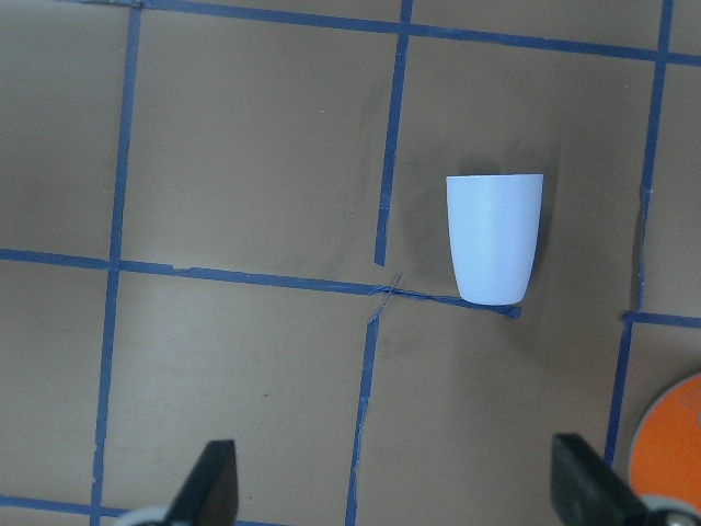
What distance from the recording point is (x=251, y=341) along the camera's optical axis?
0.47m

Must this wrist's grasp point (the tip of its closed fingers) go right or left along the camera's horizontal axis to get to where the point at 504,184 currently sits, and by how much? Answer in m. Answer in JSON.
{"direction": "right", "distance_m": 0.106}

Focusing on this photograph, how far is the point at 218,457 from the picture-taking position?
0.438ft

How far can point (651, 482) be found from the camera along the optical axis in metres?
0.46

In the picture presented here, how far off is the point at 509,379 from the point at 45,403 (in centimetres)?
43.2

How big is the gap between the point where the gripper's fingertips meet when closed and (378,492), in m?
0.35

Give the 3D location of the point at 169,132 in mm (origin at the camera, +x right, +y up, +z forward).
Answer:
(-166, 121, 461)

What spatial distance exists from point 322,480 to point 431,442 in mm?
107

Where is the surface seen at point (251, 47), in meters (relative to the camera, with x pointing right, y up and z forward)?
(-0.090, 0.196, 0.457)

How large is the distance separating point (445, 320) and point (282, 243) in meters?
0.17

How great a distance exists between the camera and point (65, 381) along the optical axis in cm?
47.1

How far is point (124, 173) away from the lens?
0.46 metres

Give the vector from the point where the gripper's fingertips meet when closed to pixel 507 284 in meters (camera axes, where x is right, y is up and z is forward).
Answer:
(0.114, 0.042, 0.252)

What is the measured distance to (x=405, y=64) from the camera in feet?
1.50

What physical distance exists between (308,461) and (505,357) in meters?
0.21

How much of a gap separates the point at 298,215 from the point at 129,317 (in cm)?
18.2

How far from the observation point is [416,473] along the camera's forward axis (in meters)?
0.47

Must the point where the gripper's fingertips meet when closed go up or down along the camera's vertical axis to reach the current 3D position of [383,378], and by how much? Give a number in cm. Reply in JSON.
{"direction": "down", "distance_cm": 4.7}

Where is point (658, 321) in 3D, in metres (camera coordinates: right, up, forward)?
(0.284, -0.052, 0.469)

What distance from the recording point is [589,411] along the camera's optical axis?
472 mm

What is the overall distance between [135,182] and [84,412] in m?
0.22

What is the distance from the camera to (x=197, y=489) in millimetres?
118
